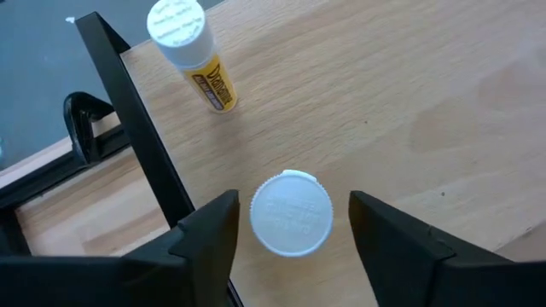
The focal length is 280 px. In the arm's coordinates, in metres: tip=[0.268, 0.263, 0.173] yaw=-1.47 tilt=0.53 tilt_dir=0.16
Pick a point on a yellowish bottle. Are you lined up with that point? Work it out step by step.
Yellowish bottle: at (192, 46)
Spot straight below the gripper: (300, 203)
Offset right in the image ≈ -0.035 m
Offset up in the image ≈ 0.049 m
Image right, in the arm's axes = (cos(yaw), sin(yaw)) = (cos(-1.47), sin(-1.47)) = (0.101, -0.995)
Image up, in the arm's axes = (-sin(yaw), cos(yaw)) = (0.995, 0.101)
Move = offset right × image right + offset up × image up = -0.035 × (0.101, -0.995) + 0.049 × (0.995, 0.101) = (0.045, 0.040) m
Target = tip + move = (0.268, 0.263) + (0.045, 0.040) = (0.313, 0.303) m
Length of the move = √(0.045² + 0.040²) = 0.060 m
Lined up (within 0.02 m)? 0.060 ≥ 0.02, so no
